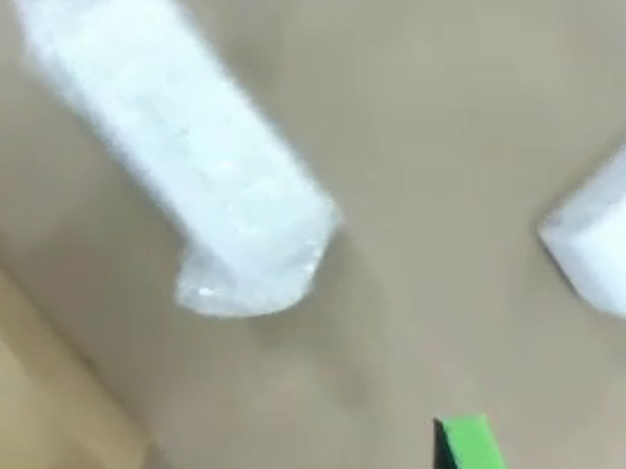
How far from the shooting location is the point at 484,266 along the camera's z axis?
1.418 feet

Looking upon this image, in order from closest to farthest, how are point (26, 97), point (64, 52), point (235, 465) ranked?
point (64, 52) < point (26, 97) < point (235, 465)

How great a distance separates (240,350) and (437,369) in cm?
10.2

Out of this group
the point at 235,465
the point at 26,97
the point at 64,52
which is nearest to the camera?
the point at 64,52

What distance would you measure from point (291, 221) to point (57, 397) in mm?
123

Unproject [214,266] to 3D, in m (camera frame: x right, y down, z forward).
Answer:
(-0.040, 0.013, 0.343)

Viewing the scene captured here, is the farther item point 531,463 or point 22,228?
point 531,463

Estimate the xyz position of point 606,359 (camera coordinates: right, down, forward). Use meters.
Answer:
(0.160, 0.068, 0.444)

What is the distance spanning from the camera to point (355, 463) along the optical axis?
0.434 m

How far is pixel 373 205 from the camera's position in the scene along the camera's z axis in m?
0.424

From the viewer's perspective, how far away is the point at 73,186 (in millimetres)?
407

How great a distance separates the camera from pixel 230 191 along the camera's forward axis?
33.8cm

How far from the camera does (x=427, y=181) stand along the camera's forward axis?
0.426m

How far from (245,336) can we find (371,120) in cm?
12.4

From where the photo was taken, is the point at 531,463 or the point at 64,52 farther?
the point at 531,463

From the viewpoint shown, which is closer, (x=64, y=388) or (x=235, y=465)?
(x=64, y=388)

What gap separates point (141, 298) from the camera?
41.6 centimetres

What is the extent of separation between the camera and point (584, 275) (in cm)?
39.2

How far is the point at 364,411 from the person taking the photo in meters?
0.432

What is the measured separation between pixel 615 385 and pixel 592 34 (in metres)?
0.188

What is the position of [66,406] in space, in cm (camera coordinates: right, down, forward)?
(-10.2, 7.3, 34.4)

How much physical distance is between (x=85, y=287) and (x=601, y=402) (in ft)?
0.924

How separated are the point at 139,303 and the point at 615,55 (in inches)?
11.03
